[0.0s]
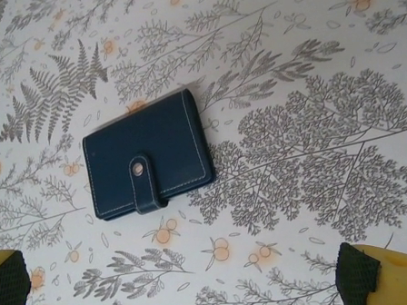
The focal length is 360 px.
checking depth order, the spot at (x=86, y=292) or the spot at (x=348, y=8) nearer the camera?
The spot at (x=348, y=8)
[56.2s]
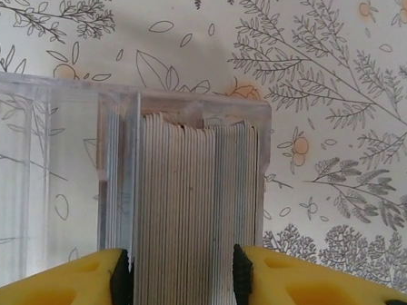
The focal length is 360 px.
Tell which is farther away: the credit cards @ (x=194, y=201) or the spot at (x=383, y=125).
The spot at (x=383, y=125)
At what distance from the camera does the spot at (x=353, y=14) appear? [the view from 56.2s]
216 mm
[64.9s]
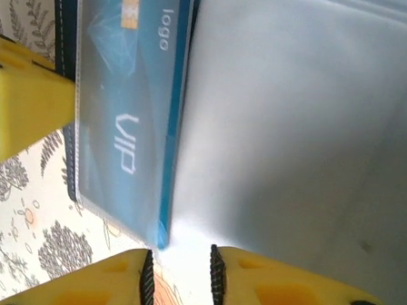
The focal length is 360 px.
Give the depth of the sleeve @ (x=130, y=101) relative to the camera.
118 mm
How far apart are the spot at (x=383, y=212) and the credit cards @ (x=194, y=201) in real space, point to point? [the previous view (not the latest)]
176 mm
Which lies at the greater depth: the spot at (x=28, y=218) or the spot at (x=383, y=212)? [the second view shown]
The spot at (x=383, y=212)
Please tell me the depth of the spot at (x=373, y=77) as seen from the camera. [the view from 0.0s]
230 mm
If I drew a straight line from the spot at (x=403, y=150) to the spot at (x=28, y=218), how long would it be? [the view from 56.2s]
228 mm
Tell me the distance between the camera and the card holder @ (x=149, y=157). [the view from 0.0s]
270 mm
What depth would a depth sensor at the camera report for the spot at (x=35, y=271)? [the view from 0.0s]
317 mm
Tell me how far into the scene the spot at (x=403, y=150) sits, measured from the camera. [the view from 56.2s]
242 mm
